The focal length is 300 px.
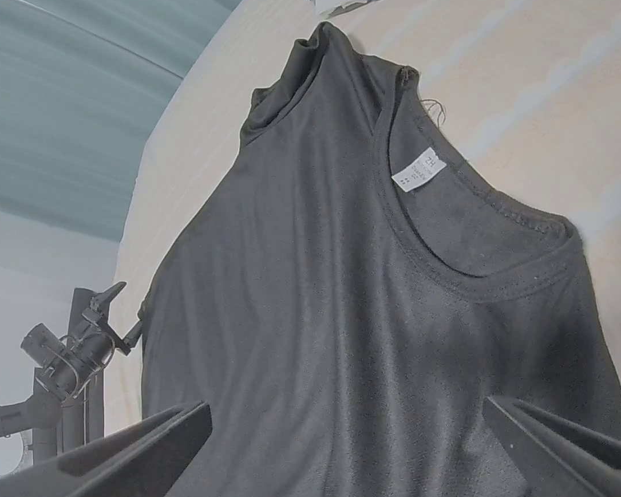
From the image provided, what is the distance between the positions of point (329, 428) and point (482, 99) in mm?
229

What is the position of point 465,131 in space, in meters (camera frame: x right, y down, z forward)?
(0.094, -0.073, 0.161)

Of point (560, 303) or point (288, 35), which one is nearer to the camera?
point (560, 303)

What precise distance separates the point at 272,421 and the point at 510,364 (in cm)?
17.6

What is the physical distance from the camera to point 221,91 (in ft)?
1.875

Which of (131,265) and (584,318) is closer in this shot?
(584,318)

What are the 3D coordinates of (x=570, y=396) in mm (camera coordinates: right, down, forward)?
(106, 61, 86)

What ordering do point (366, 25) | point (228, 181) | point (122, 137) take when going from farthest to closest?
point (122, 137) → point (228, 181) → point (366, 25)

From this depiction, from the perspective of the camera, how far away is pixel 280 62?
39.1 centimetres

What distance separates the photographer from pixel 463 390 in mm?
119

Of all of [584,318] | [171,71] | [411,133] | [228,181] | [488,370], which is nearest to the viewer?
[584,318]

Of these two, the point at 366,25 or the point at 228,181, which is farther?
the point at 228,181

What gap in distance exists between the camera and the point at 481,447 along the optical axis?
105 mm

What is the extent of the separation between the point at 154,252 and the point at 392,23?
1.905ft

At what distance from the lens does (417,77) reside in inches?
7.78

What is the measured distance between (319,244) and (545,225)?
0.488 ft

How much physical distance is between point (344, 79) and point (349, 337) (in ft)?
0.709

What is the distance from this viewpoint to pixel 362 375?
161 millimetres

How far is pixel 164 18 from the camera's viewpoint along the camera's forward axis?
1.113 metres

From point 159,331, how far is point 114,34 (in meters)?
1.512

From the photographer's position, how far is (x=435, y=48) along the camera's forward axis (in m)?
0.192

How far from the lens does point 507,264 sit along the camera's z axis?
0.125 meters

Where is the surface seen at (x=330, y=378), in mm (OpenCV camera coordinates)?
(12, 83, 179)
